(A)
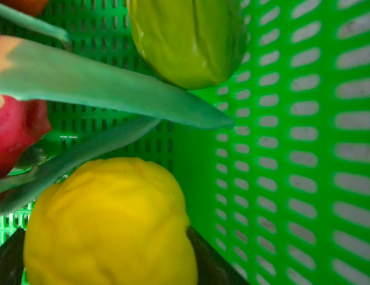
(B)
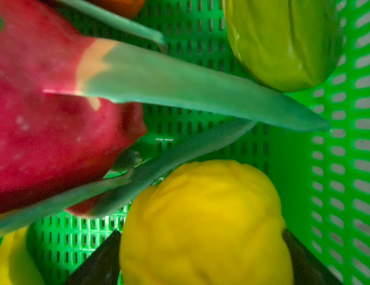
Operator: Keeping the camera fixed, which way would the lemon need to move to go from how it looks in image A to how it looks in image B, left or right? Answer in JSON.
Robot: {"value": "right"}
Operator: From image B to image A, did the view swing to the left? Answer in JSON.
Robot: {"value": "no"}
